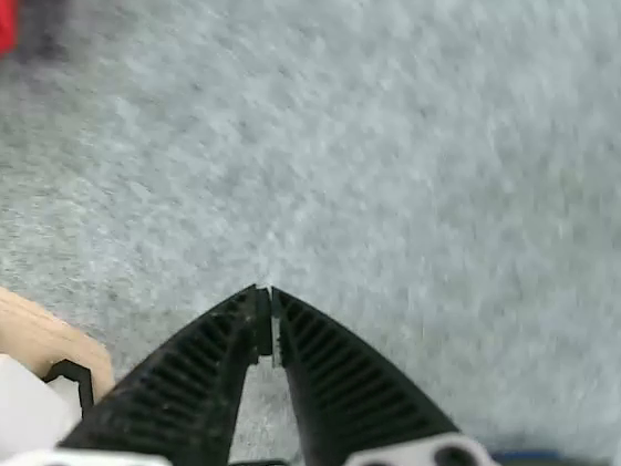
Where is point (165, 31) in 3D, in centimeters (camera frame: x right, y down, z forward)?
(-5.6, -7.8, 19.4)

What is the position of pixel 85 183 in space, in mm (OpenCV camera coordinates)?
(-96, -21, 214)

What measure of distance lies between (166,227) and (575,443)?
10.24 inches

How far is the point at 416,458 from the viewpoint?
0.077m

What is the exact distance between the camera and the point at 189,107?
20.6 centimetres

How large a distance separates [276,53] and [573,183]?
0.145 metres

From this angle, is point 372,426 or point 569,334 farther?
point 569,334

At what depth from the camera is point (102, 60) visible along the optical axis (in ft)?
0.644

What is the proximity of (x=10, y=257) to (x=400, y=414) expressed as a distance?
201 mm

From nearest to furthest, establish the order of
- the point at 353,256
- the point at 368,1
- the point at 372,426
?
the point at 372,426 < the point at 368,1 < the point at 353,256

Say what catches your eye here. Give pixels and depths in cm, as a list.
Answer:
- wooden board (23, 328): 23.8 cm

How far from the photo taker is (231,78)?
0.664ft

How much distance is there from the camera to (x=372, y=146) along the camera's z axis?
0.218 m

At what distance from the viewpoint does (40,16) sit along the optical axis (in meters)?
0.189

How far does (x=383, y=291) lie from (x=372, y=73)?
10.2cm

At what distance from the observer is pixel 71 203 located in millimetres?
216

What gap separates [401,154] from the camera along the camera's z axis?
22.0 cm

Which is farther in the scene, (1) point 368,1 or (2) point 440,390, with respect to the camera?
(2) point 440,390
